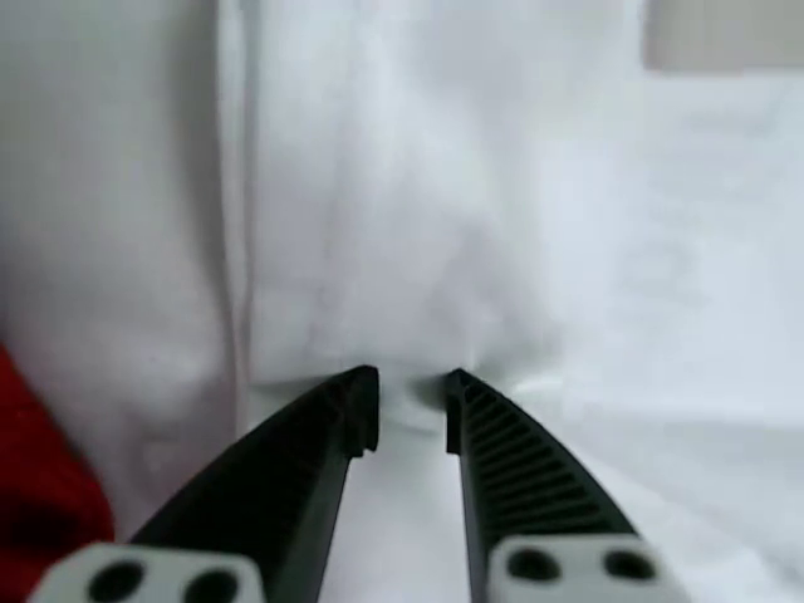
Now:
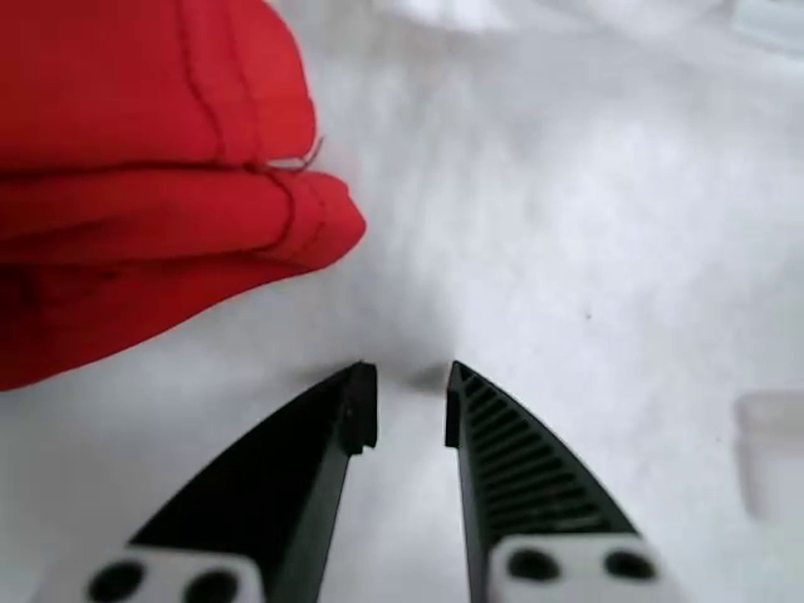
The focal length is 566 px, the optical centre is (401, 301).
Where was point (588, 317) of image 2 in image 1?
out of view
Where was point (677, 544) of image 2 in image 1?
out of view
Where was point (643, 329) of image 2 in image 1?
out of view
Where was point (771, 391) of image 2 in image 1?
out of view
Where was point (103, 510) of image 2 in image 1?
out of view
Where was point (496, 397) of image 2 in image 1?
on the gripper
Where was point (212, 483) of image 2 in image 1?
on the gripper
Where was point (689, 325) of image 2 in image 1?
out of view
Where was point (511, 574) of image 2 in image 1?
on the gripper
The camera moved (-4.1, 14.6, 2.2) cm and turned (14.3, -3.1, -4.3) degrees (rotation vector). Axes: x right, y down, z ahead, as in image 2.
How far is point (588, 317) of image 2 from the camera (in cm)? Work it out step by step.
In image 1: out of view, so can't triangulate
Estimated depth ≈ 12.2 cm
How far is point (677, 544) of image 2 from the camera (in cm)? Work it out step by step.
In image 1: out of view, so can't triangulate
Estimated depth ≈ 13.9 cm
